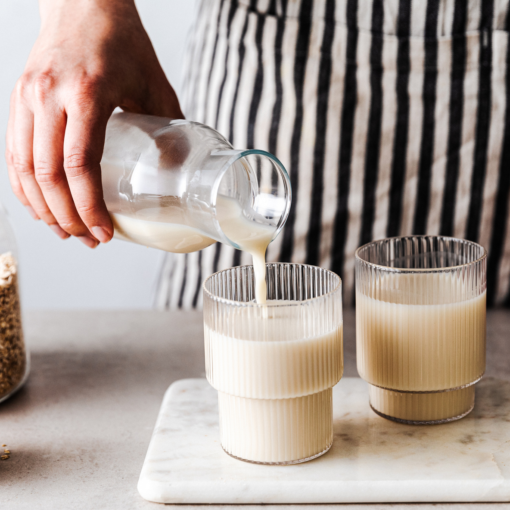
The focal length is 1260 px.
the glass milk bottle @ <189, 187> width (real) = 3 inches
the white marble serving board @ <349, 460> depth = 27 inches
range the ribbed drinking glass @ <273, 360> to the white marble serving board @ <349, 460> = 3 inches
width of the ribbed drinking glass @ <273, 360> = 3 inches
